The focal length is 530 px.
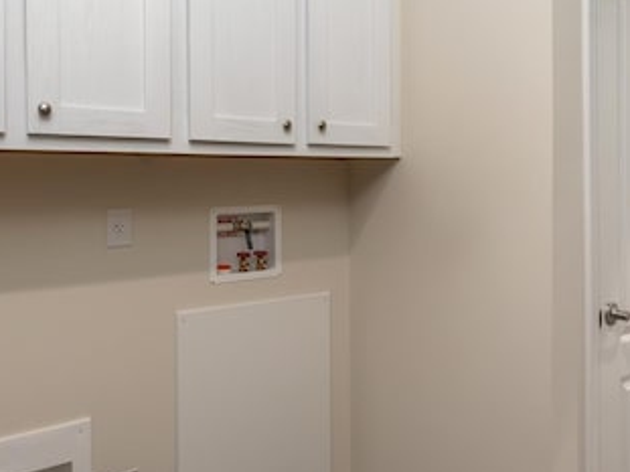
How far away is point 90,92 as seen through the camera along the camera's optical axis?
123 cm

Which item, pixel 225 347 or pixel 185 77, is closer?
pixel 185 77

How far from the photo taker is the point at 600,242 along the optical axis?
59.4 inches

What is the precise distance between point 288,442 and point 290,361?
29 cm

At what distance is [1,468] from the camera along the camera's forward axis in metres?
1.48

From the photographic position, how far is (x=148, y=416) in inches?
67.9

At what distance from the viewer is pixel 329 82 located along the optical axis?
161 centimetres

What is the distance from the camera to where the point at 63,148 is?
1218 millimetres

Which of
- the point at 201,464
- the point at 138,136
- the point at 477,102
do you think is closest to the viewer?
the point at 138,136

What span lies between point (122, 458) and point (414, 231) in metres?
1.16

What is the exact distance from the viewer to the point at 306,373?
2029 millimetres

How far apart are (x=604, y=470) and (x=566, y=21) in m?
1.24

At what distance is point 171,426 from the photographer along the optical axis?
5.80 ft

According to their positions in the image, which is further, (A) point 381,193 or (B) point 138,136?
(A) point 381,193

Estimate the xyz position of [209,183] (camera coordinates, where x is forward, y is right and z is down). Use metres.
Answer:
(1.77, -0.36, -0.18)

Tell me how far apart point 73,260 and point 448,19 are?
134 cm

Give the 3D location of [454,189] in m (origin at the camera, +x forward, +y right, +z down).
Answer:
(1.63, 0.42, -0.15)

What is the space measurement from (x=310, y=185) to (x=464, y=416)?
919 mm

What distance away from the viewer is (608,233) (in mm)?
1538

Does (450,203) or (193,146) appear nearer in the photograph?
(193,146)

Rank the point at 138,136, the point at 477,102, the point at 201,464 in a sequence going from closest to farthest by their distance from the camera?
1. the point at 138,136
2. the point at 477,102
3. the point at 201,464

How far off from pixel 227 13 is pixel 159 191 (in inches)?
23.6

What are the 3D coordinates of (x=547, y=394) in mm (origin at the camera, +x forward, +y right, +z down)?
(1430, 595, 396)
